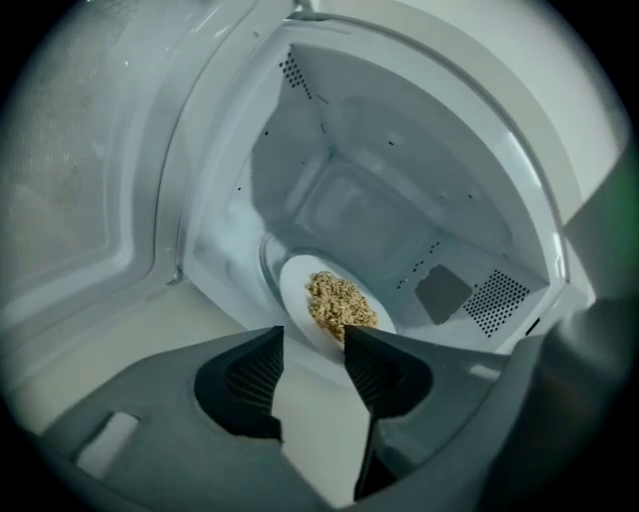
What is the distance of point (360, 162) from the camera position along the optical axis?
25.4 cm

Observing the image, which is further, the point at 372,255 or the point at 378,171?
the point at 372,255

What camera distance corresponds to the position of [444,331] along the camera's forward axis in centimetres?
14.5

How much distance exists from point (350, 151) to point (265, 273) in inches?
9.70

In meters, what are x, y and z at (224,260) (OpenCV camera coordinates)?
(-0.086, 0.005, 0.125)

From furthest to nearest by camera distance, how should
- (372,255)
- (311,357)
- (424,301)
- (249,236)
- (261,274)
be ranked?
(372,255)
(424,301)
(249,236)
(261,274)
(311,357)

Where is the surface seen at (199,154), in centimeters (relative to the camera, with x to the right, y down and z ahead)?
(-7.4, -6.2, 6.8)

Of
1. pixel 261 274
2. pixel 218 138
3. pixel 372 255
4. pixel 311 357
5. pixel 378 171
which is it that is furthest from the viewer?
pixel 372 255

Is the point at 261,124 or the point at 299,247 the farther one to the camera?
the point at 299,247

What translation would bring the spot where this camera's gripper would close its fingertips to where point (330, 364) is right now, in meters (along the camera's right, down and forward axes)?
(0.002, 0.036, -0.003)

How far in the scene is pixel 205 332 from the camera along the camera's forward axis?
10.3 cm

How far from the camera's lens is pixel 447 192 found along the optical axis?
168 mm

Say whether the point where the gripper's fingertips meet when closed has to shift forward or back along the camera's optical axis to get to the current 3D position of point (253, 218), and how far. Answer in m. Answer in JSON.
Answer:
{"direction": "forward", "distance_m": 0.082}

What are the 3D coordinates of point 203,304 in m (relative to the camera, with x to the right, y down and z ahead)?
(-0.111, 0.048, 0.120)

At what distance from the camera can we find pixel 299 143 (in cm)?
17.0

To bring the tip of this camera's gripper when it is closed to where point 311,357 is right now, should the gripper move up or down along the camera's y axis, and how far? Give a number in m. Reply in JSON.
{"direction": "down", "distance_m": 0.029}

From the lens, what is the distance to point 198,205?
0.090 metres

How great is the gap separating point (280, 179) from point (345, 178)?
154 millimetres

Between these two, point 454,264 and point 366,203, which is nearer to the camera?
point 454,264

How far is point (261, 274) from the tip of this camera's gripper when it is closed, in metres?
0.079

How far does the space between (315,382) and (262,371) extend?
88mm

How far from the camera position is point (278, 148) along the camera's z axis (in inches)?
5.84

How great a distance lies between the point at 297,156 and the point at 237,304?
20.7 cm

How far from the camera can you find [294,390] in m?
0.107

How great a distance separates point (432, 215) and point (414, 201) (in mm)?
45

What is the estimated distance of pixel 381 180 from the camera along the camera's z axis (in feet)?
0.873

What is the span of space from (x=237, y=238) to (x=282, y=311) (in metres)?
0.094
